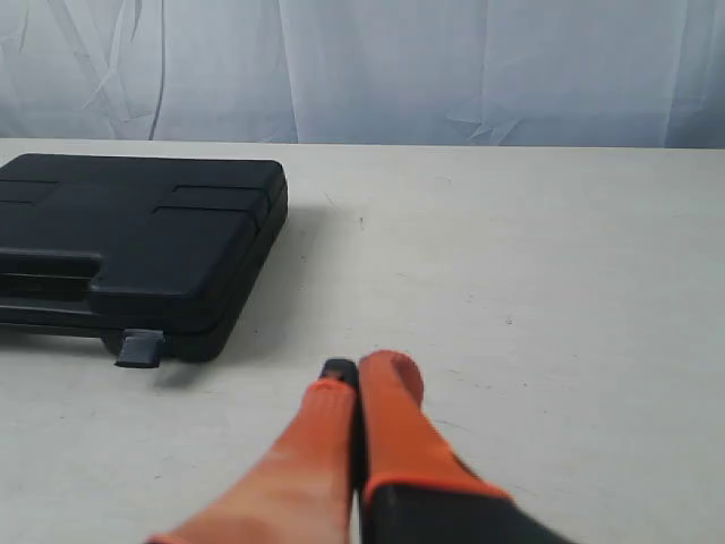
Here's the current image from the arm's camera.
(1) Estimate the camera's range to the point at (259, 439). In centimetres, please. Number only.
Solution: 32.8
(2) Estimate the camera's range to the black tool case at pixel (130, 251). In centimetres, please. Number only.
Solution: 40.4
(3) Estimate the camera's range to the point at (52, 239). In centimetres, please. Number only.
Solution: 42.3
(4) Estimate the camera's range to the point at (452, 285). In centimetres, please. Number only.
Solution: 44.2
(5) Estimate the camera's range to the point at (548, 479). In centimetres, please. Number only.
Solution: 29.8
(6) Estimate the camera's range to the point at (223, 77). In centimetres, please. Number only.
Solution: 74.9
